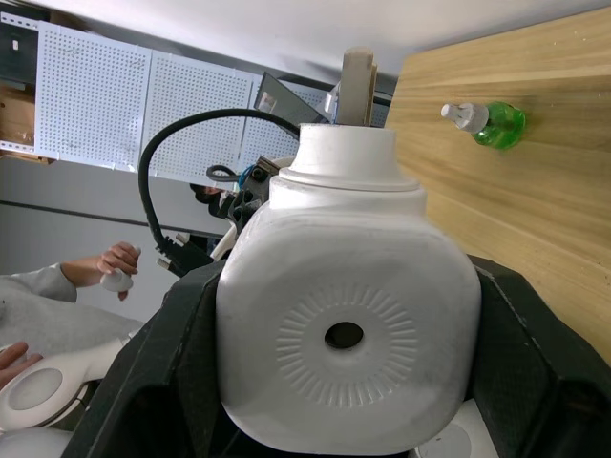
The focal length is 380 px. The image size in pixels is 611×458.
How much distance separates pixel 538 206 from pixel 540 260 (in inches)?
1.91

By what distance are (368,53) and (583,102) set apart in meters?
0.33

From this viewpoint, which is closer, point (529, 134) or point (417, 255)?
point (417, 255)

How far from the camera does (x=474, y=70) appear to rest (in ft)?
1.49

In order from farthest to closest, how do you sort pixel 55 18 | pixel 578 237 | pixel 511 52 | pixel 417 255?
pixel 55 18
pixel 511 52
pixel 578 237
pixel 417 255

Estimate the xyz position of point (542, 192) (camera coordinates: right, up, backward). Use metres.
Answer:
(0.208, 0.031, -0.327)

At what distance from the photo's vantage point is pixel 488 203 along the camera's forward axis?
1.267 ft

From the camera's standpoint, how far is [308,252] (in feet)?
0.23

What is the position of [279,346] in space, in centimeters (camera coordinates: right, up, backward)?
(-0.6, -2.4, -7.6)

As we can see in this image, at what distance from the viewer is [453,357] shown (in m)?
0.08

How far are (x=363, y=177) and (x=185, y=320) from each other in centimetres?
4.3

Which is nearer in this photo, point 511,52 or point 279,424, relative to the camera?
point 279,424

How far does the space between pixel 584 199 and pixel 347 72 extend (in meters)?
0.30

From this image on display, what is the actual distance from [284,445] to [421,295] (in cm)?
4.5

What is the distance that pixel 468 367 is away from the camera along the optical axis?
0.259 ft

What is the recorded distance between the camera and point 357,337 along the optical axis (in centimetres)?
8.0

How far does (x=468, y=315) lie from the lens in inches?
2.94

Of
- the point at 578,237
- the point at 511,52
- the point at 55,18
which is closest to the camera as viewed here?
the point at 578,237

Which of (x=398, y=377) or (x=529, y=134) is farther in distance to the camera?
(x=529, y=134)

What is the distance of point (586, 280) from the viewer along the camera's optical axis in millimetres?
278

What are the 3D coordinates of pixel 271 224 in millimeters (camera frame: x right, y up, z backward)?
(-7, 0, -74)

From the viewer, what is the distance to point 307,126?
0.08 m

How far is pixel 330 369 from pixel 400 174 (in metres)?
0.04
